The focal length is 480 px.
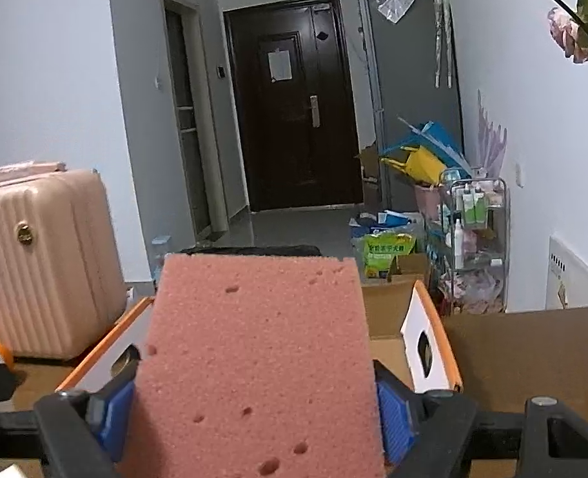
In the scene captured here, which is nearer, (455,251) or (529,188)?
(529,188)

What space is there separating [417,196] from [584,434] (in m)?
2.80

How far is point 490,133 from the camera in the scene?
81.42 inches

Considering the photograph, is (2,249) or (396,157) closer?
(2,249)

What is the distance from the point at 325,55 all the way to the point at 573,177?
3.76 metres

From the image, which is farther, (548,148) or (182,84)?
(182,84)

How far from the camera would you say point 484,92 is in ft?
6.93

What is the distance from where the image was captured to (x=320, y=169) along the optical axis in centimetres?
484.0

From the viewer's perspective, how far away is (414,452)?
0.07 meters

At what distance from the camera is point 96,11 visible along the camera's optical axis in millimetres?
2494

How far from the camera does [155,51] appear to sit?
123.17 inches

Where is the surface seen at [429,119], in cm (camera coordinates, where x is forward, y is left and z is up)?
(283.9, -84.3, 74.3)

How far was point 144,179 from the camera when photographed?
9.580ft

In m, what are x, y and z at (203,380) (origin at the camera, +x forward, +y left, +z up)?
(0.117, 0.023, -0.036)

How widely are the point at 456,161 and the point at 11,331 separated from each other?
2.13 metres

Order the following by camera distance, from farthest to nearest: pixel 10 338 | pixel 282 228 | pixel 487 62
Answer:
pixel 282 228
pixel 487 62
pixel 10 338

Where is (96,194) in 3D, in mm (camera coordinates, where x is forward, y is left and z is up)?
(590, 257, 60)

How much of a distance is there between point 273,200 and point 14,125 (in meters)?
2.81

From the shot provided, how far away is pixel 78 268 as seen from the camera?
1.770ft

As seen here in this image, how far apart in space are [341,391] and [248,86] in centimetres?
488.9

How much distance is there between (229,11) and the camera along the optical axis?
14.745 ft

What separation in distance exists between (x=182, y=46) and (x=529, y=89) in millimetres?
3163

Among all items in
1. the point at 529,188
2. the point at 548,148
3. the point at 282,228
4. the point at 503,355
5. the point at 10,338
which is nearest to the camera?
the point at 503,355
